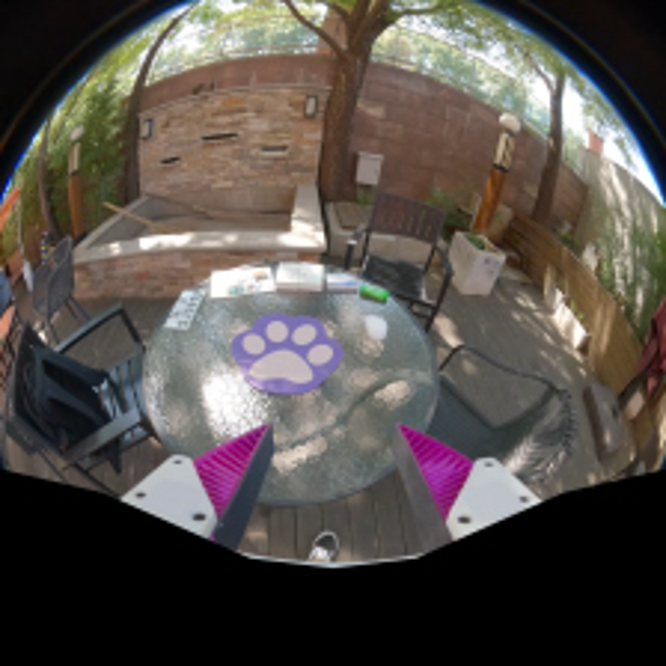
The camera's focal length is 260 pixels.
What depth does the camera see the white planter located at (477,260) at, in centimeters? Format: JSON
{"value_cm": 209.3}
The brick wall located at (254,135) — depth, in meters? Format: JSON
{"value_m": 2.368}
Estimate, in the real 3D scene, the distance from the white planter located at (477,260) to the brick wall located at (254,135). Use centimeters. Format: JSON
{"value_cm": 289.4}
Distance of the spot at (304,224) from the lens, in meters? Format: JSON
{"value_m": 1.878}
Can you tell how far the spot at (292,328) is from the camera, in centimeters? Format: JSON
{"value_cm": 69.1}
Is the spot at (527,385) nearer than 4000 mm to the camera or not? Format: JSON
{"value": true}
